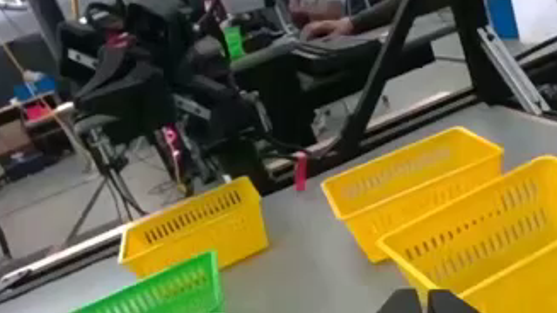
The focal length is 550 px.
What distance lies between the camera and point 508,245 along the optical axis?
1.436ft

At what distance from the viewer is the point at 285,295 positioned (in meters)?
0.519

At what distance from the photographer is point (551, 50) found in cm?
79.4

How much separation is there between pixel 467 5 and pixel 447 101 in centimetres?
15.1

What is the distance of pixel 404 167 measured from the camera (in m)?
0.576

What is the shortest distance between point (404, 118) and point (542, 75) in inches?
8.39

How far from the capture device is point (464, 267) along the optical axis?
1.418 ft

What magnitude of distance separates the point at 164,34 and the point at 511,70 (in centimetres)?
45.4

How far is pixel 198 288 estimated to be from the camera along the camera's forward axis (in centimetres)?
51.5

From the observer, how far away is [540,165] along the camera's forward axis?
0.432m

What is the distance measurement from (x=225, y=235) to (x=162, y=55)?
0.198 meters

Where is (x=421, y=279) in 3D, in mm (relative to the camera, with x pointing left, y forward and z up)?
(-89, 331, -77)

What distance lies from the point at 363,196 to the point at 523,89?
1.051ft

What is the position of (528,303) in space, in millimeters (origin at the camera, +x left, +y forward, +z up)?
(-155, 317, -91)

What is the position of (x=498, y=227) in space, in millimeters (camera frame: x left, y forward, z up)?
(-183, 434, -58)

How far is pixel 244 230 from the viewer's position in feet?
2.043

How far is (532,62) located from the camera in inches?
30.62

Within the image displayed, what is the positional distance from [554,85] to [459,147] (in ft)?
1.003
